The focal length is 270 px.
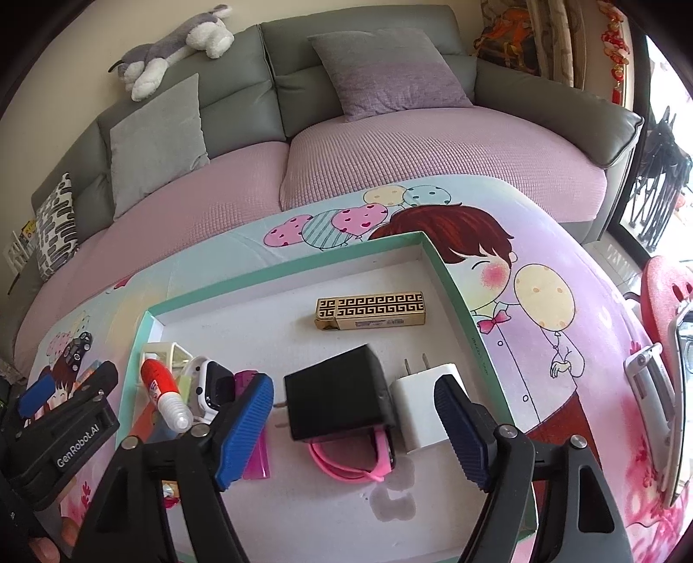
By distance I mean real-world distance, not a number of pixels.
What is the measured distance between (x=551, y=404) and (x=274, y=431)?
188 millimetres

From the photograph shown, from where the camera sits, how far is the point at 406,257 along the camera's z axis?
0.739 feet

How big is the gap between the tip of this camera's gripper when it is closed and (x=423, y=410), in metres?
0.042

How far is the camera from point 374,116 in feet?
1.898

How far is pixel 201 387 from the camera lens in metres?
0.153

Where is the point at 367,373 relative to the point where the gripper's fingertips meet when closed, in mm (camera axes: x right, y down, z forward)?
(7, -4, -4)

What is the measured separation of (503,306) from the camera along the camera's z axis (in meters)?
0.182

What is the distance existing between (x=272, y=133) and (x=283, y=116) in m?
0.072

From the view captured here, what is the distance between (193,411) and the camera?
152 millimetres

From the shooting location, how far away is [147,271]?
33.3cm

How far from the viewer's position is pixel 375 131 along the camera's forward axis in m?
0.478

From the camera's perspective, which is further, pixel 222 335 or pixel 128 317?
pixel 128 317

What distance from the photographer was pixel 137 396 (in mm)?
183

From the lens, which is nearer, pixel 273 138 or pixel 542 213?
pixel 542 213

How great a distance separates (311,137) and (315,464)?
0.711 meters

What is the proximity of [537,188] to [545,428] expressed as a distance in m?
0.467

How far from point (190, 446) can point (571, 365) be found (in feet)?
0.722

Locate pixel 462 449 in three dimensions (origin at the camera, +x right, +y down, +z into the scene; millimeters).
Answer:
(38, 49, 76)

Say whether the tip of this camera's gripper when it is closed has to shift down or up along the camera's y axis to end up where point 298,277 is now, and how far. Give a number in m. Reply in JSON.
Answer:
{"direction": "up", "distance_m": 0.061}

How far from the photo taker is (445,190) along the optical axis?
29.3 cm

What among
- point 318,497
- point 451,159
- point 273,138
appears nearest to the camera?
point 318,497

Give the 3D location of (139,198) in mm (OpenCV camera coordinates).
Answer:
(-668, -339, 591)

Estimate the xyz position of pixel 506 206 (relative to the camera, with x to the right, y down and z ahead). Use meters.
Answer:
(0.182, -0.116, 0.258)

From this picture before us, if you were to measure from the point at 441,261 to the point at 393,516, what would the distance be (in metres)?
0.176

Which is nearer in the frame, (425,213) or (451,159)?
(425,213)

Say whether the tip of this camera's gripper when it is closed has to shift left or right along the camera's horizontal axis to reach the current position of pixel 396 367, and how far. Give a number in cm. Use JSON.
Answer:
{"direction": "right", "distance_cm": 2.9}

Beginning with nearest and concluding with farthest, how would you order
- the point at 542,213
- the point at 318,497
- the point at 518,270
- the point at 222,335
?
the point at 318,497, the point at 518,270, the point at 222,335, the point at 542,213
